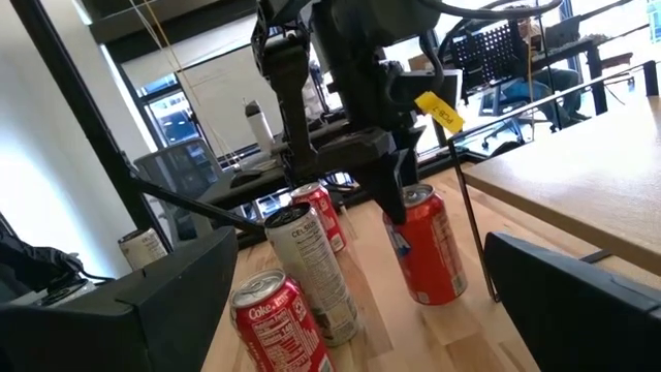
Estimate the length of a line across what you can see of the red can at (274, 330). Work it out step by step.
True size ~ 6.2 cm
Endpoints: (245, 345), (311, 314)
Apparent size = sqrt((311 - 245)**2 + (345 - 314)**2) = 73 px
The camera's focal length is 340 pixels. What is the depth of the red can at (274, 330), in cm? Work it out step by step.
Distance = focal length * true size / apparent size = 340 * 6.2 / 73 = 28.9 cm
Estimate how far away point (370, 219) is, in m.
0.671
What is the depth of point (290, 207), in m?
0.372
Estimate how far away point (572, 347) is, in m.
0.075
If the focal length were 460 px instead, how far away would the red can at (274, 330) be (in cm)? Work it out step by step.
Distance = focal length * true size / apparent size = 460 * 6.2 / 73 = 39.1 cm
